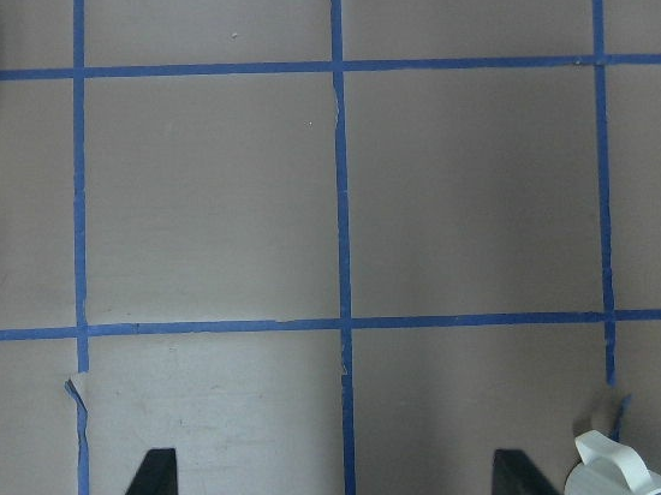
Determine the left-right offset of the cup near [612, 487] from the fingertips. No need to be exact. Answer: right: 24 centimeters
In the wrist-mounted camera's picture, how far above or below the tool's aim does the cup near [612, 487] appear? No need to be exact. Answer: down: 15 centimeters
Along the gripper's forward direction, how far do the fingertips have left to the cup near [612, 487]? No need to be exact. Answer: around 26 centimeters
